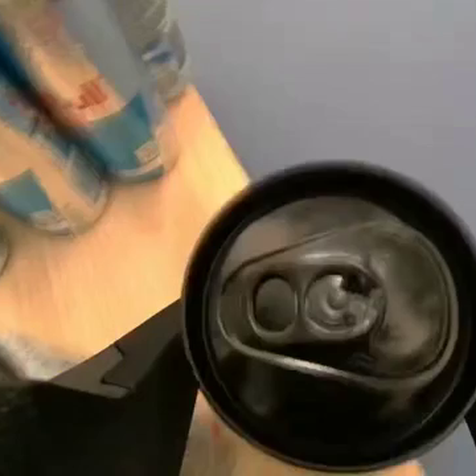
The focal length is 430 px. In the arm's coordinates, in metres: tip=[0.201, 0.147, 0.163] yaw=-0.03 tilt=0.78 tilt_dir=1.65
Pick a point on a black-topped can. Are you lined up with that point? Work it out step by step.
Black-topped can: at (339, 311)
Spot straight below the gripper: (331, 310)
Offset right in the picture ≈ 0.001 m
Offset up in the picture ≈ -0.009 m
Picture right, in the arm's axes = (cos(yaw), sin(yaw)) = (cos(-0.03), sin(-0.03)) = (1.000, -0.030)
Picture up, in the arm's axes = (-sin(yaw), cos(yaw)) = (0.030, 1.000)
Move = offset right * picture right + offset up * picture up = 0.001 * (1.000, -0.030) + (-0.009) * (0.030, 1.000) = (0.001, -0.009) m
Target = tip + move = (0.201, 0.147) + (0.001, -0.009) = (0.202, 0.138) m
Length of the move = sqrt(0.001^2 + (-0.009)^2) = 0.009 m
Lined up (within 0.02 m)? 0.009 < 0.02, so yes
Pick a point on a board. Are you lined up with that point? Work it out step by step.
Board: at (126, 251)
Spot straight below the gripper: (331, 310)
Offset right in the picture ≈ -0.118 m
Offset up in the picture ≈ 0.064 m
Picture right, in the arm's axes = (cos(yaw), sin(yaw)) = (cos(-0.03), sin(-0.03)) = (1.000, -0.030)
Picture up, in the arm's axes = (-sin(yaw), cos(yaw)) = (0.030, 1.000)
Move = offset right * picture right + offset up * picture up = -0.118 * (1.000, -0.030) + 0.064 * (0.030, 1.000) = (-0.116, 0.068) m
Target = tip + move = (0.201, 0.147) + (-0.116, 0.068) = (0.085, 0.215) m
Length of the move = sqrt((-0.116)^2 + 0.068^2) = 0.134 m
Lined up (within 0.02 m)? 0.134 >= 0.02, so no
